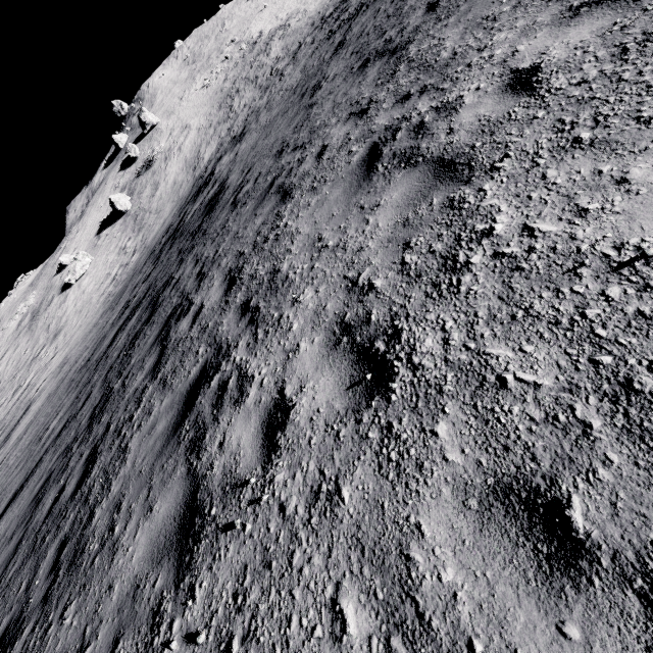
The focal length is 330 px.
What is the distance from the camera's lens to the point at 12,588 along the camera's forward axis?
488 cm

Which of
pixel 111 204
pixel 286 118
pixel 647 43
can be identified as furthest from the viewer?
pixel 111 204

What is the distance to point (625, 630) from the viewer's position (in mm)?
1092

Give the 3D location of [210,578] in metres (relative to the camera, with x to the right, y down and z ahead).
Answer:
(-0.84, 1.82, 2.37)

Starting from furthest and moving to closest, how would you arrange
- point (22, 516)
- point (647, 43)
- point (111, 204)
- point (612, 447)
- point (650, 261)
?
point (111, 204) > point (22, 516) > point (647, 43) > point (650, 261) > point (612, 447)

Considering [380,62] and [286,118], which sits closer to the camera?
[380,62]

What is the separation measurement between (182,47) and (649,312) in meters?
88.7

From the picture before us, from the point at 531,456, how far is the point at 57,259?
189ft

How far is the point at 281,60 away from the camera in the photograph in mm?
28859

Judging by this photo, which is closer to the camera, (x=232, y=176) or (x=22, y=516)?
(x=22, y=516)

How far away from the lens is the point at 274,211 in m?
6.53

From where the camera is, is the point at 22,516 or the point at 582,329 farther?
the point at 22,516

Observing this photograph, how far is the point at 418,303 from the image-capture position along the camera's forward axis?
8.27 ft

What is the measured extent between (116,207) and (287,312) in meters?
42.8

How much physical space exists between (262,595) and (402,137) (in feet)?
16.5

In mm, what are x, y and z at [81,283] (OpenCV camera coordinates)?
(-25788, -4557, 34312)

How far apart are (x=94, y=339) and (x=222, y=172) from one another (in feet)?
37.4

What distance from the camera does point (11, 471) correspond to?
455 inches

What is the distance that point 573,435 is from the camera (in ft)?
4.81

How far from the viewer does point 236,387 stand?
144 inches

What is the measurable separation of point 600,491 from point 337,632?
141 centimetres

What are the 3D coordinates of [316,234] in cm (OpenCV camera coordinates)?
(-13, -127, 449)

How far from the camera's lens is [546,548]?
132 cm
